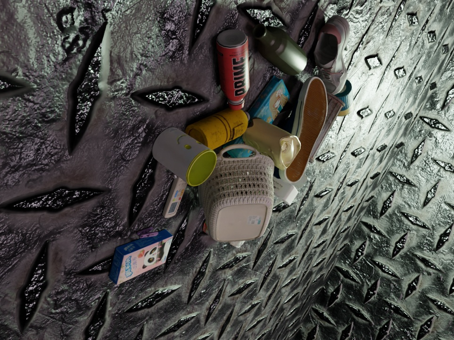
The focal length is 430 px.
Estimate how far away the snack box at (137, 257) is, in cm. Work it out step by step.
Edge pixels: (110, 269), (172, 240)
Physical size across the view ≈ 15.9 cm
Apparent size = √((172 − 110)² + (269 − 240)²) = 68 px
Distance from the camera = focal length × physical size / apparent size = 430 × 15.9 / 68 = 100.5 cm
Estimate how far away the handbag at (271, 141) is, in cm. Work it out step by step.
Edge pixels: (246, 129), (295, 157)
Physical size across the view ≈ 13.7 cm
Apparent size = √((295 − 246)² + (157 − 129)²) = 56 px
Distance from the camera = focal length × physical size / apparent size = 430 × 13.7 / 56 = 105.2 cm
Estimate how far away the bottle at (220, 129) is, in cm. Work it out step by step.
Edge pixels: (192, 137), (247, 113)
Physical size across the view ≈ 13.3 cm
Apparent size = √((247 − 192)² + (137 − 113)²) = 60 px
Distance from the camera = focal length × physical size / apparent size = 430 × 13.3 / 60 = 95.3 cm
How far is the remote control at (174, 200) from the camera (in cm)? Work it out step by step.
Edge pixels: (180, 178), (165, 218)
Physical size across the view ≈ 10.0 cm
Apparent size = √((180 − 165)² + (218 − 178)²) = 43 px
Distance from the camera = focal length × physical size / apparent size = 430 × 10.0 / 43 = 100.0 cm
